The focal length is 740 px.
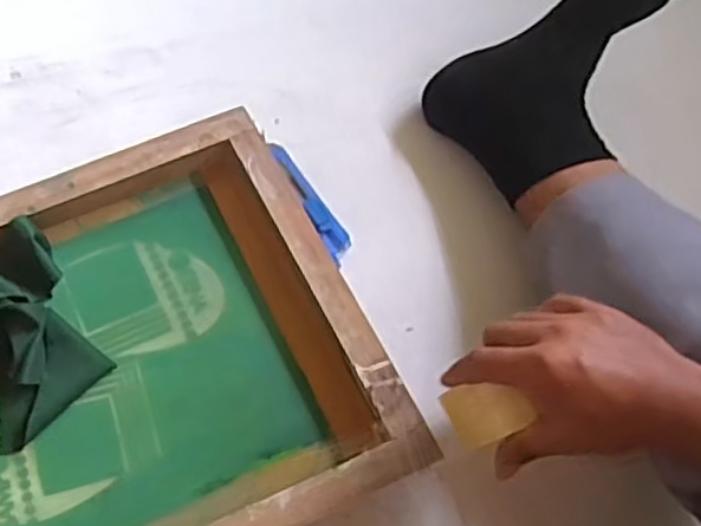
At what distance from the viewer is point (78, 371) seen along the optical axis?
607 millimetres

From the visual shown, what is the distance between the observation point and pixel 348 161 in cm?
72.7

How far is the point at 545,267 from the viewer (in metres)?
0.681

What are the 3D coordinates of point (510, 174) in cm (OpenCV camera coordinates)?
(13.7, -8.0, 71.4)

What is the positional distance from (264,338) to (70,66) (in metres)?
0.340

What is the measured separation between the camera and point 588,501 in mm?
652

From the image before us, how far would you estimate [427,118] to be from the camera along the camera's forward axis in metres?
0.740

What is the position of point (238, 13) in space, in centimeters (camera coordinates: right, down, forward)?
(-12.4, -27.1, 79.7)

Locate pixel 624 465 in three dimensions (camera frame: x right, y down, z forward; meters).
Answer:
(0.208, 0.159, 0.642)

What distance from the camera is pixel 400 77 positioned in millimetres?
779

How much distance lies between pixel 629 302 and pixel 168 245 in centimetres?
37.7

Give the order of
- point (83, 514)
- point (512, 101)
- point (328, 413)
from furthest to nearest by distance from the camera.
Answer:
1. point (512, 101)
2. point (328, 413)
3. point (83, 514)

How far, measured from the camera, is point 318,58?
2.558 ft

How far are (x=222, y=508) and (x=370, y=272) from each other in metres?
0.247

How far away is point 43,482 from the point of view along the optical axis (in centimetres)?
57.7

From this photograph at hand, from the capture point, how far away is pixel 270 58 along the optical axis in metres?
0.768

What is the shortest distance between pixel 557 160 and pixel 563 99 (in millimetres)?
54

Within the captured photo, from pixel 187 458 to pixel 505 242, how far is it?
0.337 metres

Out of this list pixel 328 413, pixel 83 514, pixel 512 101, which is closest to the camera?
pixel 83 514

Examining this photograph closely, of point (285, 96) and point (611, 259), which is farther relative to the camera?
point (285, 96)

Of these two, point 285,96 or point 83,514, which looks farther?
point 285,96

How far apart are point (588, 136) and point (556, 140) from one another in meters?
0.025
